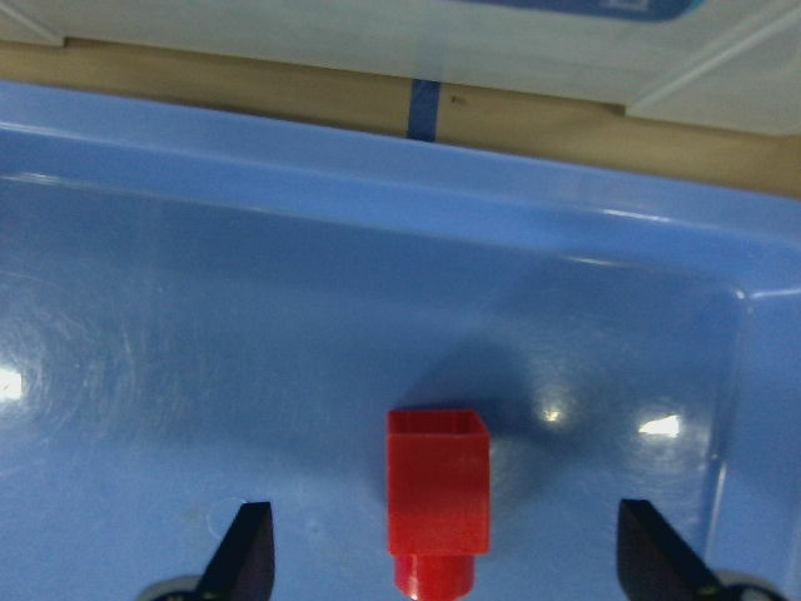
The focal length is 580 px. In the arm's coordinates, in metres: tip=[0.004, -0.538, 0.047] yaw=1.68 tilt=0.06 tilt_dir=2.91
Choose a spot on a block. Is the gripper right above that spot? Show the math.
Block: pixel (434, 495)
Where the gripper would land: (444, 495)
Gap right in the image: about -0.003 m
Gap up in the image: about 0.000 m
Image right, in the arm's axes = (cos(yaw), sin(yaw)) = (cos(1.68), sin(1.68)) = (-0.109, 0.994)
Image up, in the arm's axes = (-sin(yaw), cos(yaw)) = (-0.994, -0.109)
Move = gap right * image right + gap up * image up = -0.003 * (-0.109, 0.994) + 0.000 * (-0.994, -0.109) = (0.000, -0.003) m
New position = tip + move = (0.004, -0.538) + (0.000, -0.003) = (0.004, -0.541) m
Distance to move = sqrt(0.000^2 + (-0.003)^2) = 0.003 m
Lined up (within 0.02 m)? 0.003 < 0.02, so yes
